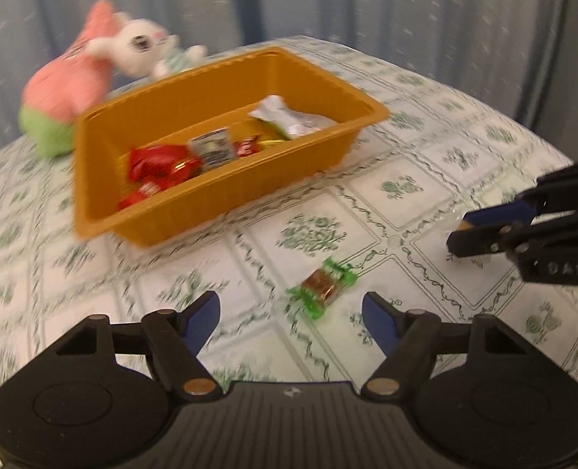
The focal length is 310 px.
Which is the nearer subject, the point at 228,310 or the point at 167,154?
the point at 228,310

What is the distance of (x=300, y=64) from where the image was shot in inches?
12.77

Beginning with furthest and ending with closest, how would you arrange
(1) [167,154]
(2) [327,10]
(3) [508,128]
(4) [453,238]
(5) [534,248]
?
(2) [327,10], (3) [508,128], (1) [167,154], (4) [453,238], (5) [534,248]

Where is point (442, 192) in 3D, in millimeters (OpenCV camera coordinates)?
(144, -38, 270)

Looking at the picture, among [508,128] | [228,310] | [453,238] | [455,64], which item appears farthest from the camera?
[455,64]

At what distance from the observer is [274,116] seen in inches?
12.81

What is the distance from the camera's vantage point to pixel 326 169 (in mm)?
299

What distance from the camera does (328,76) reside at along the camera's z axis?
0.984 feet

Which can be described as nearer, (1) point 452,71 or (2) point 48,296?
(2) point 48,296

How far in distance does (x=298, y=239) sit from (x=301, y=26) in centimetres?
68.9

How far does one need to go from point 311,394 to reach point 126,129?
363 mm

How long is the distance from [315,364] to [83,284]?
20.1cm

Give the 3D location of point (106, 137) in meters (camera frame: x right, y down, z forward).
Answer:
(-0.214, -0.111, 0.312)

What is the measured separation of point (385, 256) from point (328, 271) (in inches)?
1.98

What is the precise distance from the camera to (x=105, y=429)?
0.141ft

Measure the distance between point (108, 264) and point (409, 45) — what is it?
36.58 inches

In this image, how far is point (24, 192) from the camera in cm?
32.0

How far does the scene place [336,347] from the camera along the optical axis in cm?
18.7

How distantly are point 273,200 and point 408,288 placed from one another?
13.7 cm

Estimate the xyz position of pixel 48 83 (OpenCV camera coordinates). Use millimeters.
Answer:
(-329, -201, 296)

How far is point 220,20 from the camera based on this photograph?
1.820ft

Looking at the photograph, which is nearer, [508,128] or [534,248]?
[534,248]

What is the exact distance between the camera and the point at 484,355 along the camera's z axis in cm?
6.5
